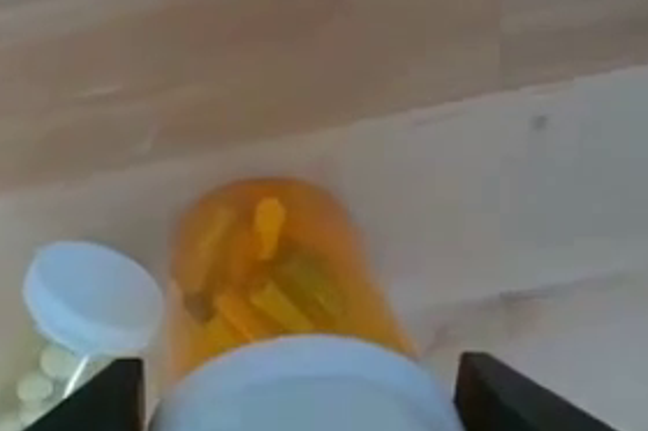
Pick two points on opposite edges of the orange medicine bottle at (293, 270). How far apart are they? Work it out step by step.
True size ~ 3.6 cm
Edge pixels: (171, 282), (367, 263)
Size in pixels = sqrt((367 - 171)**2 + (282 - 263)**2) = 197 px
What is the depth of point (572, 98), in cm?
14.7
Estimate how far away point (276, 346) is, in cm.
8.9
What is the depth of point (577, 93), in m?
0.146
